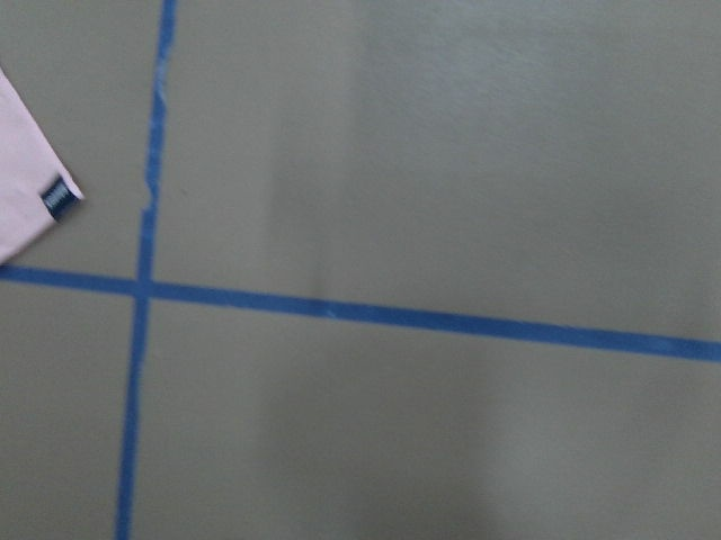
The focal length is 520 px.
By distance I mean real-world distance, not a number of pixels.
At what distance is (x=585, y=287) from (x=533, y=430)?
0.253 ft

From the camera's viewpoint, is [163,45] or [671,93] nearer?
[671,93]

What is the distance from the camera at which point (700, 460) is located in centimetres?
25.3

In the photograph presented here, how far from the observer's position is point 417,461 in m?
0.274

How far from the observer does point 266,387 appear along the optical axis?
288 millimetres

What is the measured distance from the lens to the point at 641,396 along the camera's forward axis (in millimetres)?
257

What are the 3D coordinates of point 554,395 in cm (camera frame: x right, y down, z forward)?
(9.8, 6.4, 26.4)

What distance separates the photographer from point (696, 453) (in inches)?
9.96

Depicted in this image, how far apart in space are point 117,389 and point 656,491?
29.3cm

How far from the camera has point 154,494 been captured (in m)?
0.297

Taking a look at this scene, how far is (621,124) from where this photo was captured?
261 millimetres

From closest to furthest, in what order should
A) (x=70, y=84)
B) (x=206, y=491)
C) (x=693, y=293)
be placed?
(x=693, y=293), (x=206, y=491), (x=70, y=84)

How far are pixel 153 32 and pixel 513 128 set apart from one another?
0.703 ft

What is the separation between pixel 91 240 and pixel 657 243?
0.310 m

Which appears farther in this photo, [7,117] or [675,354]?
[7,117]

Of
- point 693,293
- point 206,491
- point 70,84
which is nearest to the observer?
point 693,293

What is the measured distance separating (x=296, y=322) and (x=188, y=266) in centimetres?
7.1

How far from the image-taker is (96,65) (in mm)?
311

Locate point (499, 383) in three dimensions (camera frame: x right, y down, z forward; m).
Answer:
(0.071, 0.059, 0.268)

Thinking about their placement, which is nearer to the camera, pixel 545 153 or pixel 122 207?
pixel 545 153

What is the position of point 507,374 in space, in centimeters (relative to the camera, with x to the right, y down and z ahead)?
(7.5, 5.4, 26.8)

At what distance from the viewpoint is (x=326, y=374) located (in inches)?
11.12

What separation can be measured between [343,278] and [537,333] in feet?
0.345
